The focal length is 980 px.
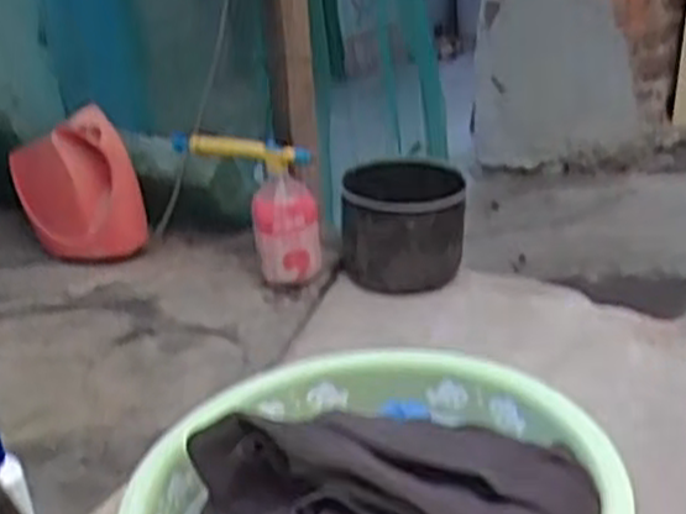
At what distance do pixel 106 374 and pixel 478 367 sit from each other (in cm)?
58.2

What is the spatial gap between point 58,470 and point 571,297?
2.609ft

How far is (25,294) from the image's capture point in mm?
1440

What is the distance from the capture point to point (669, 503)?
1.035 metres

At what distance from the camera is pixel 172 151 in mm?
1411

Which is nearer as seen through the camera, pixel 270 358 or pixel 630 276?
pixel 270 358

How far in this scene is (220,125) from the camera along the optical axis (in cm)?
201.4

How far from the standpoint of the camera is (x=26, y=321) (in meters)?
1.323

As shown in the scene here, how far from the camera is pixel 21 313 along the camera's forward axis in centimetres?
132.7

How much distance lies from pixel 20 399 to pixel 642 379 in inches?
31.07

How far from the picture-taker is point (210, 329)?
4.427ft

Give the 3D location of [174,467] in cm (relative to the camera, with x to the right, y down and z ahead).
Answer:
(-12.7, 15.9, 73.2)

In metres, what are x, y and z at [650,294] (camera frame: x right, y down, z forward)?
(0.538, 0.066, 1.734)

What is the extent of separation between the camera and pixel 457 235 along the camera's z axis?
4.826ft

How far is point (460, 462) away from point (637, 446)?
1.743 feet

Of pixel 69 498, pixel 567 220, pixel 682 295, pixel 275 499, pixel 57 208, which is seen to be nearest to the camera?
pixel 275 499

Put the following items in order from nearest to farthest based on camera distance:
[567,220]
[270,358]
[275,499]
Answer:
[275,499] → [270,358] → [567,220]

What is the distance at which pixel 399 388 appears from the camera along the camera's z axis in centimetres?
83.1

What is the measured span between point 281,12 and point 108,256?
0.464 meters

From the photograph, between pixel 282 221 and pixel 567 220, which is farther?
pixel 567 220

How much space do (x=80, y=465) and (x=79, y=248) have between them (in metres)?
0.474

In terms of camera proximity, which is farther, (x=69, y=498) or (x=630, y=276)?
(x=630, y=276)

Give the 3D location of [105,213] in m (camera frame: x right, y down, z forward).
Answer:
(-0.356, -0.066, 1.460)
